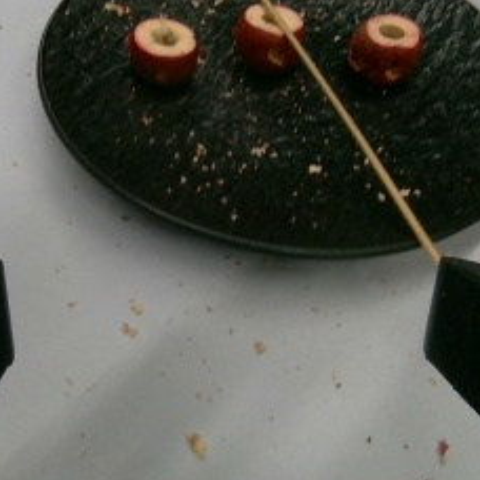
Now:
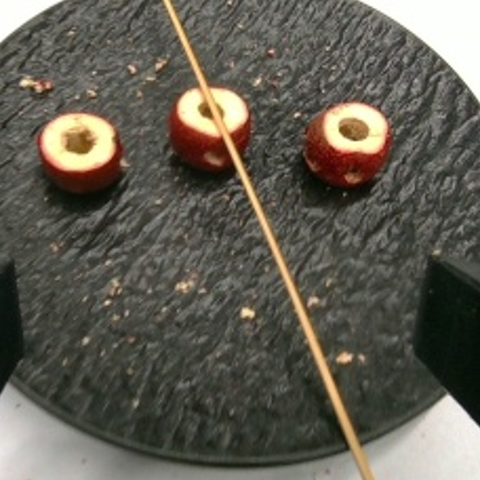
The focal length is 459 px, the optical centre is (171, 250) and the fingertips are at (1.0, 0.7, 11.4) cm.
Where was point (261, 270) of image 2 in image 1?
[321, 143]
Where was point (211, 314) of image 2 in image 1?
[284, 169]
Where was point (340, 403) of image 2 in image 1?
[406, 211]
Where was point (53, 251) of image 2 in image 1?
[145, 124]
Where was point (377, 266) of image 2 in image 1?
[419, 138]
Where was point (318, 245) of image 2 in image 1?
[367, 126]
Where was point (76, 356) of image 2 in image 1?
[178, 188]
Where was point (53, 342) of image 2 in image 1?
[155, 179]
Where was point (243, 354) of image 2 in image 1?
[316, 193]
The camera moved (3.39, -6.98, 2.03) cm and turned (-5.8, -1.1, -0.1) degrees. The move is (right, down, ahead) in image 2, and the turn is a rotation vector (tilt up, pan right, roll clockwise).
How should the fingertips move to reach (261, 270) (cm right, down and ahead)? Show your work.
Same point in image 1: (321, 143)
Lens distortion: small
Corrected for the turn = (321, 143) rotated by (5.8, 1.1, 0.1) degrees = (336, 92)
Disparity in y = 92 - 270 = -178 px
Pixels from centre = 92 - 250 = -158 px
Depth = (focal length * move down - pixels from centre * move ahead) / disparity = (459 * (-6.98) - (-158) * 2.03) / (-178) = (-3203.82 - (-320.74)) / (-178) = -2883.08 / (-178) = 16.2 cm
Right of the camera = (x - centre x) * depth / focal length = (261 - 171) * 16.2 / 459 = 3.2 cm
Down from the camera = (y - centre y) * depth / focal length = (270 - 250) * 16.2 / 459 = 0.7 cm
Offset = (right, down, depth) - fingertips = (3.2, 0.7, 16.2) - (1.0, 0.7, 11.4) = (2.2, 0.0, 4.8) cm
Between the fingers? no
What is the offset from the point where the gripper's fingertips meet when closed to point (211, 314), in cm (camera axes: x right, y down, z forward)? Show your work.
Same point in image 1: (284, 169)
Lens distortion: small
Corrected for the turn = (284, 169) rotated by (5.8, 1.1, 0.1) degrees = (296, 120)
Disparity in y = 120 - 314 = -194 px
Pixels from centre = 120 - 250 = -130 px
Depth = (focal length * move down - pixels from centre * move ahead) / disparity = (459 * (-6.98) - (-130) * 2.03) / (-194) = (-3203.82 - (-263.9)) / (-194) = -2939.92 / (-194) = 15.2 cm
Right of the camera = (x - centre x) * depth / focal length = (211 - 171) * 15.2 / 459 = 1.3 cm
Down from the camera = (y - centre y) * depth / focal length = (314 - 250) * 15.2 / 459 = 2.1 cm
Offset = (right, down, depth) - fingertips = (1.3, 2.1, 15.2) - (1.0, 0.7, 11.4) = (0.3, 1.4, 3.8) cm
Between the fingers? no
